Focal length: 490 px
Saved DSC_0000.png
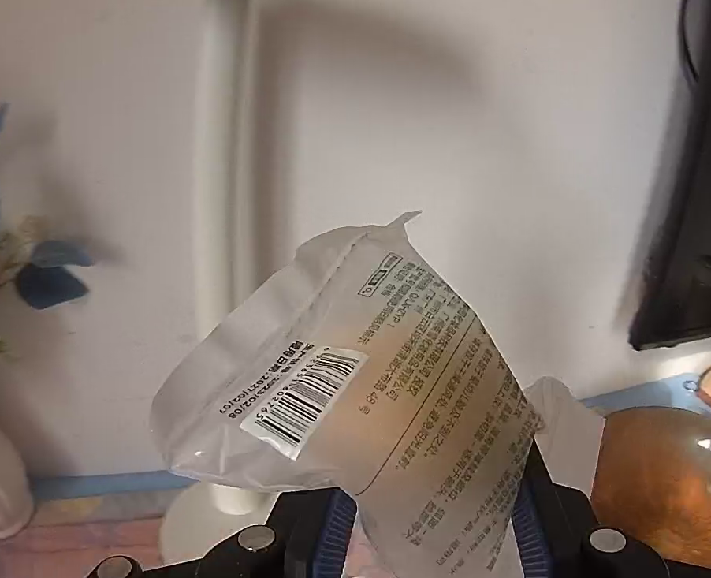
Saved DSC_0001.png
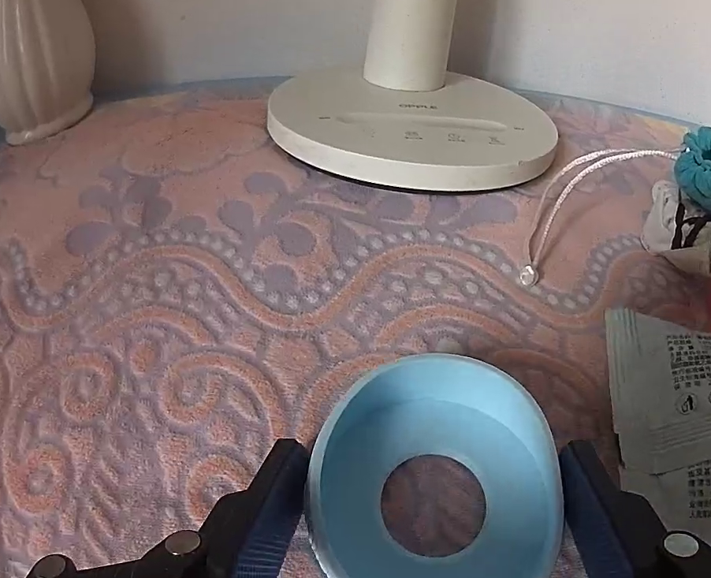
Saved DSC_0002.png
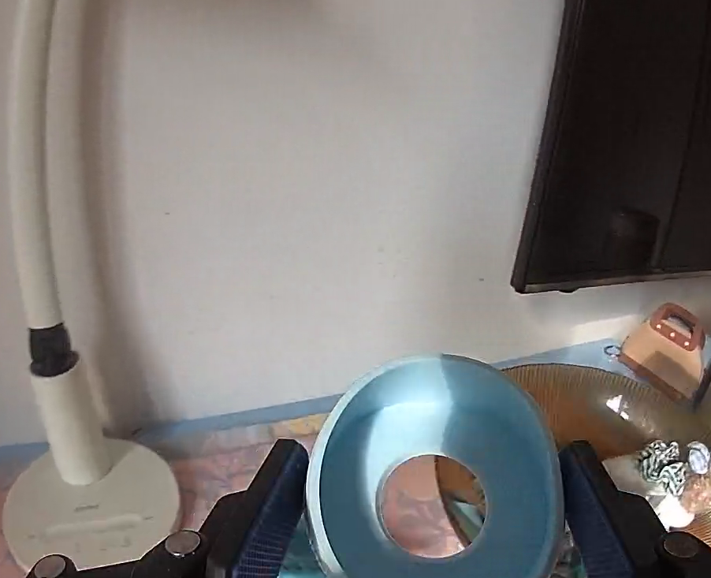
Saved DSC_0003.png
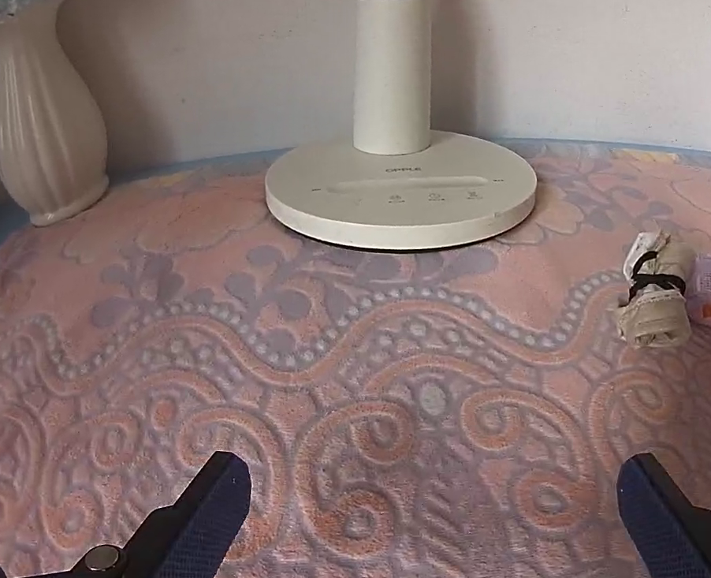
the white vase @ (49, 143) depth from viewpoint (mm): 285
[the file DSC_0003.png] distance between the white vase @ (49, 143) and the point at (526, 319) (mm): 328
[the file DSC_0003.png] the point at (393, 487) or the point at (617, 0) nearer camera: point at (393, 487)
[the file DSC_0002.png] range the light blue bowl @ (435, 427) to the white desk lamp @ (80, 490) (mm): 335
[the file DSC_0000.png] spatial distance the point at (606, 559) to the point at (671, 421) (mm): 486
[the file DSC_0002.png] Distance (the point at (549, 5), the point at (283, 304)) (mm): 377
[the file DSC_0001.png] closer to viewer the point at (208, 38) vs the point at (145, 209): point at (145, 209)
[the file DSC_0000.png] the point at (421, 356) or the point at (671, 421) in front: point at (421, 356)
